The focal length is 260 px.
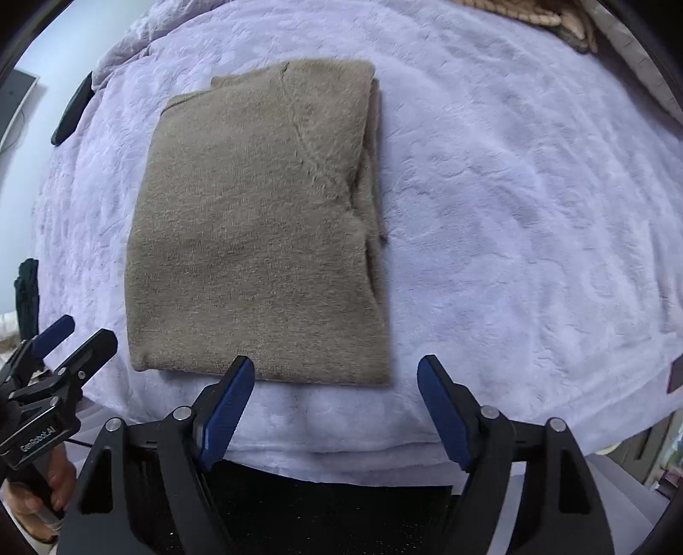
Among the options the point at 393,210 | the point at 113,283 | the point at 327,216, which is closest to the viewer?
the point at 327,216

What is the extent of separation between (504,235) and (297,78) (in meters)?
0.196

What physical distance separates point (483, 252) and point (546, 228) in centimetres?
6.2

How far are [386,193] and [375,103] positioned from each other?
0.247 ft

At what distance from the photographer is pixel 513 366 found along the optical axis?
5.60 inches

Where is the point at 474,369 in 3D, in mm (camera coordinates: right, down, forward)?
(88, 51, 146)

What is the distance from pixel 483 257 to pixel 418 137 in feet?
0.341

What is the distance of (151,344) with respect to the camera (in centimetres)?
15.3

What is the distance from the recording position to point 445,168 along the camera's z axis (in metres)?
0.164

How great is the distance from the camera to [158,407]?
0.195 m

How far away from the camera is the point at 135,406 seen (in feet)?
0.663

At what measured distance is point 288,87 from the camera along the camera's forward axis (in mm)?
157

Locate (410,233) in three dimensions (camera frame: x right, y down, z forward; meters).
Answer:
(0.047, -0.036, 0.161)

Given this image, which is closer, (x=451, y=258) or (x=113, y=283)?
(x=451, y=258)

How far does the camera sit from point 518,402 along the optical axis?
0.143 metres

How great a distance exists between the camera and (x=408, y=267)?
0.158 m

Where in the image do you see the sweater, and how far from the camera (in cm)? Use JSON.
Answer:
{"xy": [256, 231], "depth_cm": 14.4}
